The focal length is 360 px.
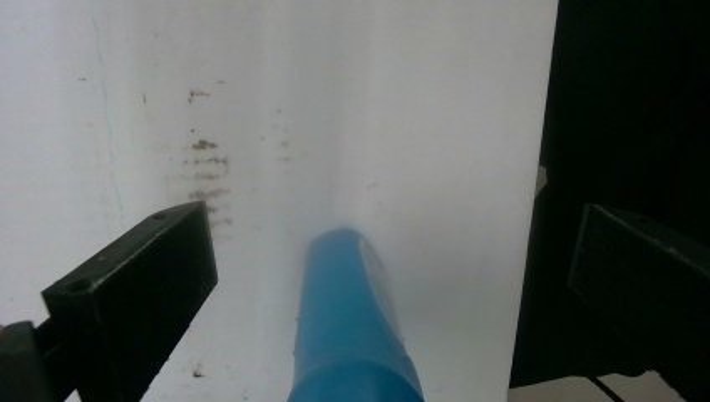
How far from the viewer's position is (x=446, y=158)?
0.847ft

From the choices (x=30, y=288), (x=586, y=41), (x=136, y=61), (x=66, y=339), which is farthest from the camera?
(x=586, y=41)

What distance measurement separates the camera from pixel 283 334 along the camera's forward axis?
0.28 metres

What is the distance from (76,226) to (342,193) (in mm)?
189

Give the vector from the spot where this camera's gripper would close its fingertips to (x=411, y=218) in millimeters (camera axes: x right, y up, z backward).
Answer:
(31, -5, -153)

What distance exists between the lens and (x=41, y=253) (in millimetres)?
257

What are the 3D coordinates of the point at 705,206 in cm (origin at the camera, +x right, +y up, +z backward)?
(32.4, -0.5, -33.4)

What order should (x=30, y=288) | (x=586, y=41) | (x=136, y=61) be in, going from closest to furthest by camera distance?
(x=136, y=61), (x=30, y=288), (x=586, y=41)

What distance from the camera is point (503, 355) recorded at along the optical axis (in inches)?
11.65

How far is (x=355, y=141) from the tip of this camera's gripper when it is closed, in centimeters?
14.7

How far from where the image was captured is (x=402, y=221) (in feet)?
0.88

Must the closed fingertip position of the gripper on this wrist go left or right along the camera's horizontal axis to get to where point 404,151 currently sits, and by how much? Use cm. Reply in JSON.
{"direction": "right", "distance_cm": 2.5}

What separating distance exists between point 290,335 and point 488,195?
0.18 meters

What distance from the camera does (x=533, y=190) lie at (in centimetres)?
26.7

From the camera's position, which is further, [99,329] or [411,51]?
[411,51]

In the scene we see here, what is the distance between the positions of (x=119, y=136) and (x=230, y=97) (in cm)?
7.9

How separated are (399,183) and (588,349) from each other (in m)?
0.34

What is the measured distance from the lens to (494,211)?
0.882 feet

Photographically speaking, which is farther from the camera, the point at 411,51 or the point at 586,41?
the point at 586,41

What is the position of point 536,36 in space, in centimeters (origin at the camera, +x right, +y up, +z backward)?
(12.3, 11.2, -24.5)

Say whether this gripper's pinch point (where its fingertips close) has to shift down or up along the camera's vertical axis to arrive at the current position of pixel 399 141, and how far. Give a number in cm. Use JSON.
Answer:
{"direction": "up", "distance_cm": 4.9}

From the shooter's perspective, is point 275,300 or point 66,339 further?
point 275,300

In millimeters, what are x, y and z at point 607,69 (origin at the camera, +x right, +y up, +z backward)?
(240, 126, -344)

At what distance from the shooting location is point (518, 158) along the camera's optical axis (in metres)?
0.26

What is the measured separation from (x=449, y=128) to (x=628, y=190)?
0.23 m

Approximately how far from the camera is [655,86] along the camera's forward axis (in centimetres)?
33.7

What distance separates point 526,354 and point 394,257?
0.871 ft
